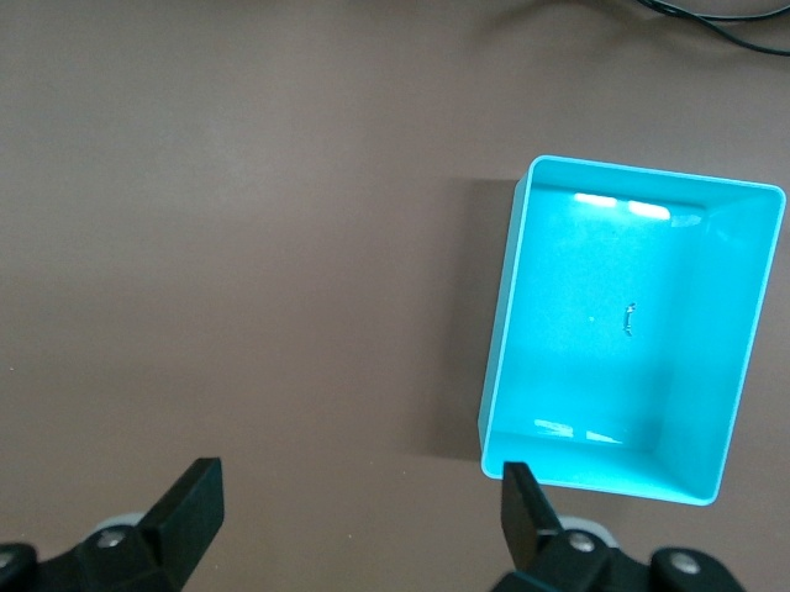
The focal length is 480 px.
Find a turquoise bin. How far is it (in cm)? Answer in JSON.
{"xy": [635, 271], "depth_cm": 55.4}
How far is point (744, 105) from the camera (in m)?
0.53
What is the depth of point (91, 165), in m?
0.56
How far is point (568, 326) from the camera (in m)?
0.56
